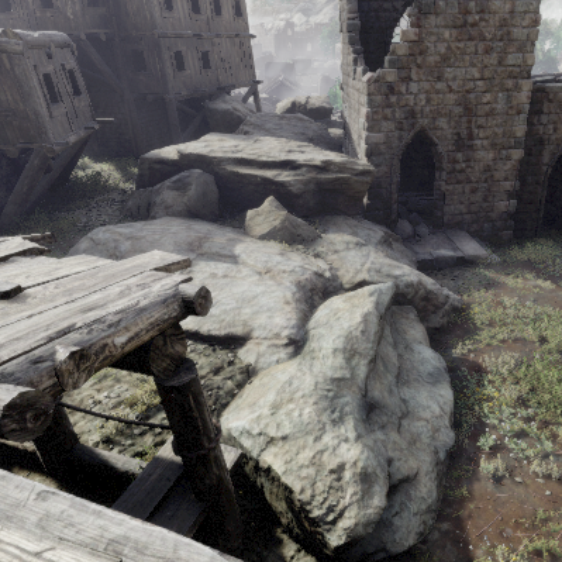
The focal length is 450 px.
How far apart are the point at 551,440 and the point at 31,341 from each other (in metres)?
8.02

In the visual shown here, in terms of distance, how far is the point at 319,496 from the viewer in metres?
5.88

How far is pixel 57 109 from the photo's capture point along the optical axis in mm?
14441

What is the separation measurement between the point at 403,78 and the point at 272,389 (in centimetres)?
1187

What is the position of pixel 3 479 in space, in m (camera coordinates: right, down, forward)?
(-1.11, 0.80, 2.14)

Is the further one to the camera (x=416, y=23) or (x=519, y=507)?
(x=416, y=23)

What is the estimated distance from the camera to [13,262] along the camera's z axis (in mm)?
5234

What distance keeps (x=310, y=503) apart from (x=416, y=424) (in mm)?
2848

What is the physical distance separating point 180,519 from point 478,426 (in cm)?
550

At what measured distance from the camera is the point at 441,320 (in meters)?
11.4

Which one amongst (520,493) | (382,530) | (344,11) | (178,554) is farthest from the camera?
(344,11)

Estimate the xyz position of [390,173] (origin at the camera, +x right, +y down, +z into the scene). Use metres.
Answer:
(4.07, -3.95, 15.83)

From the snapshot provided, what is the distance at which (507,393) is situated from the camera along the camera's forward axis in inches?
344

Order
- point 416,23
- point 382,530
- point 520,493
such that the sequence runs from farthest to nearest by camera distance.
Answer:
point 416,23 → point 520,493 → point 382,530

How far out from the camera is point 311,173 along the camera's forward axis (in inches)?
570

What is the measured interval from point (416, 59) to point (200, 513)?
14.2m

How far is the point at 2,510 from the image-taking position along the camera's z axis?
2013 millimetres

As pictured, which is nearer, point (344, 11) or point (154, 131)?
point (344, 11)

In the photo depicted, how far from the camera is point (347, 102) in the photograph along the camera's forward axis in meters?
18.8

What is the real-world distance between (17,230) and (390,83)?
40.9 ft

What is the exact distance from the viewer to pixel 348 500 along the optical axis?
5.81 meters

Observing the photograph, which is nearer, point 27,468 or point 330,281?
point 27,468

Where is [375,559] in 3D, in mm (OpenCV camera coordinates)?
(1291, 3636, 6186)
